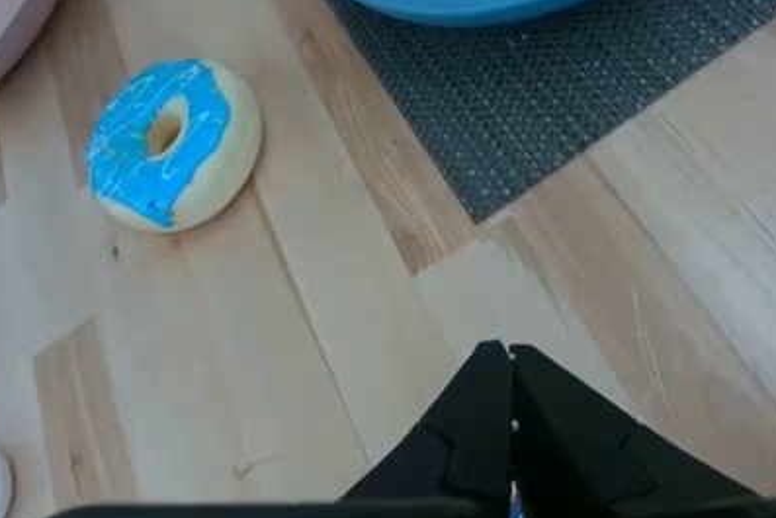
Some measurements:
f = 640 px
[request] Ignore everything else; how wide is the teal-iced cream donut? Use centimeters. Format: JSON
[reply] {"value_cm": 8.0}
